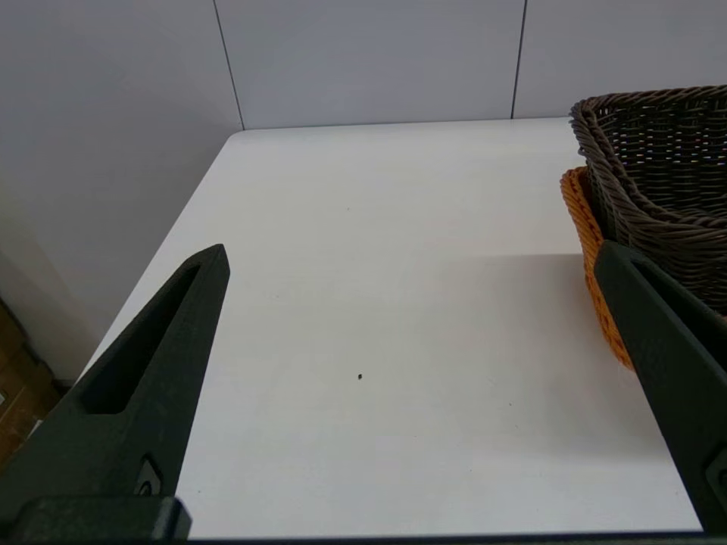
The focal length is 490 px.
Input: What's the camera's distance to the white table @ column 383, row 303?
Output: 0.428 meters
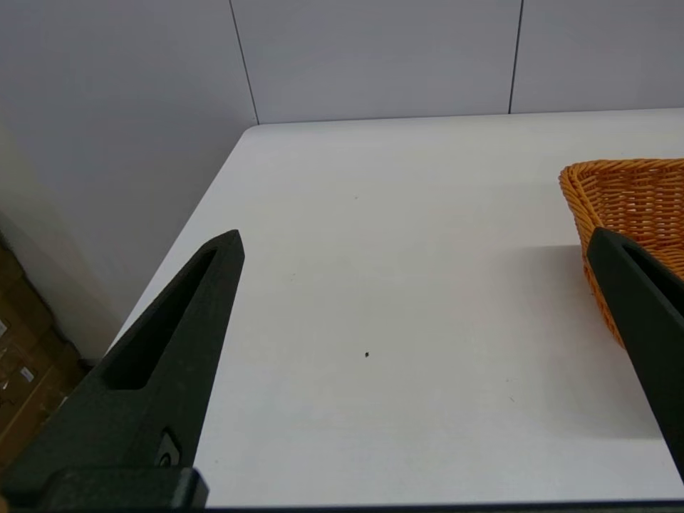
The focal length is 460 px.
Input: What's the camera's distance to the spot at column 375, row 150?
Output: 0.655 meters
